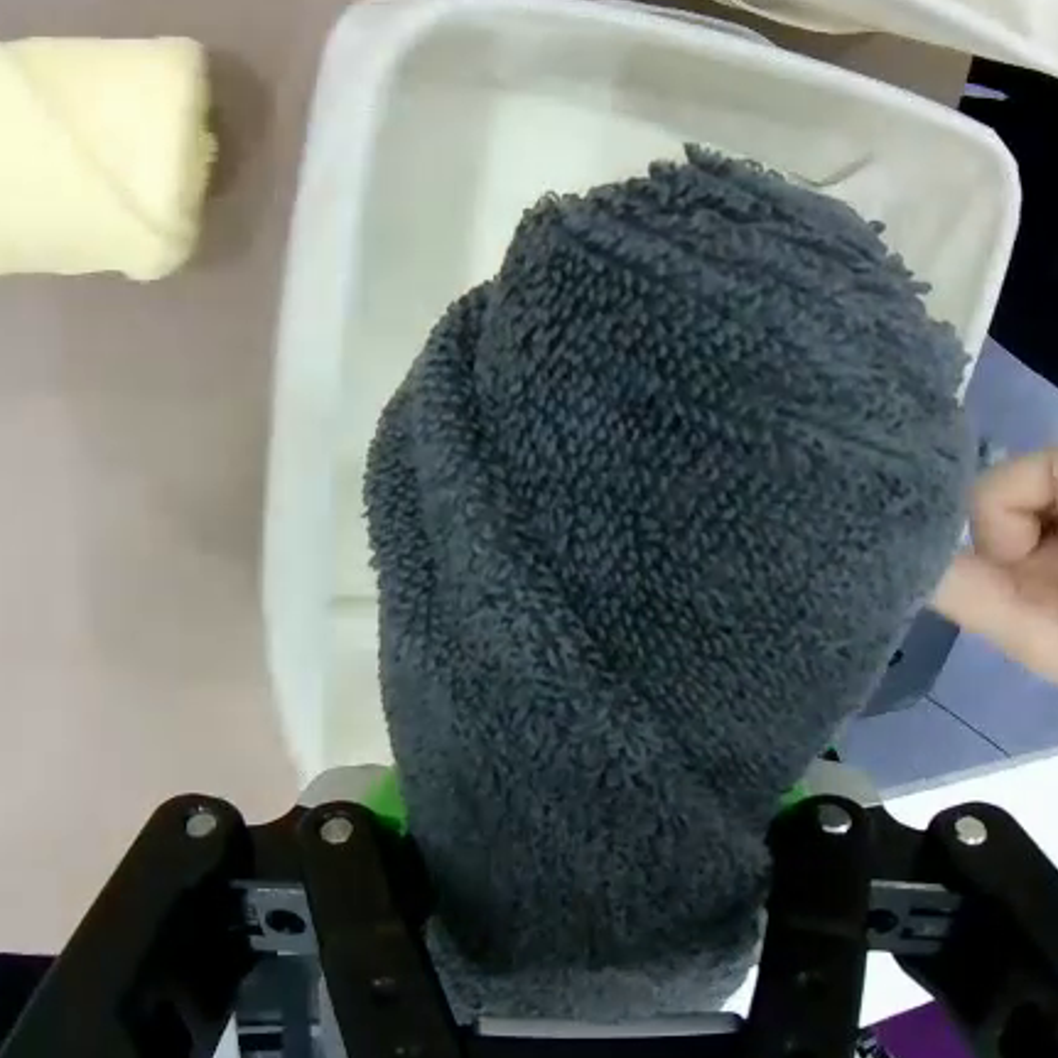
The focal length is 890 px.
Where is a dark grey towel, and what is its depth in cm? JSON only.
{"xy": [668, 474], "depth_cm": 8.7}
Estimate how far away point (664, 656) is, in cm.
9.2
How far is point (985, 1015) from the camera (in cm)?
8.9
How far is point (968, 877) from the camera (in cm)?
9.3
